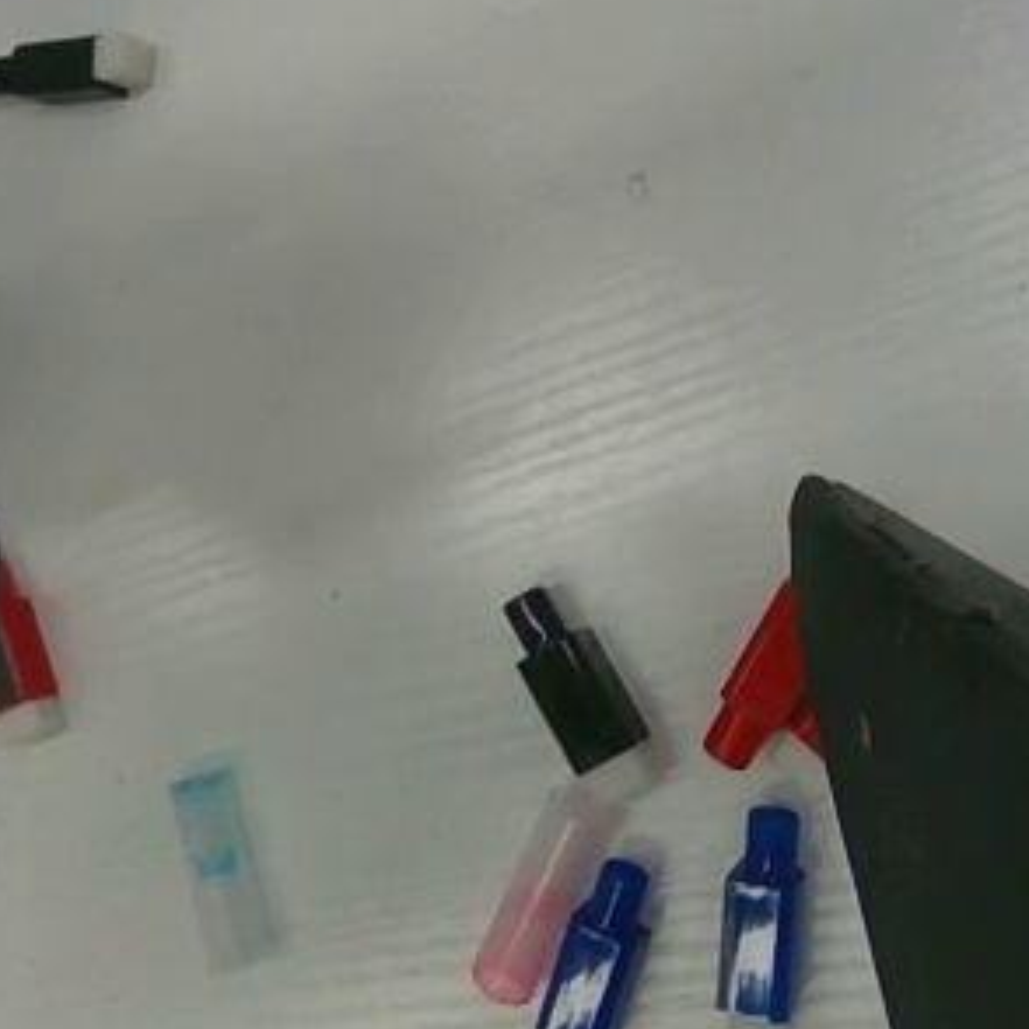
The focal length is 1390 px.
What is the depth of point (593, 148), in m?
0.261
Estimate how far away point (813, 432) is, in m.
0.242
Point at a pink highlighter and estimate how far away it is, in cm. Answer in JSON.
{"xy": [579, 824], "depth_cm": 25.4}
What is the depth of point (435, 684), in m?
0.268
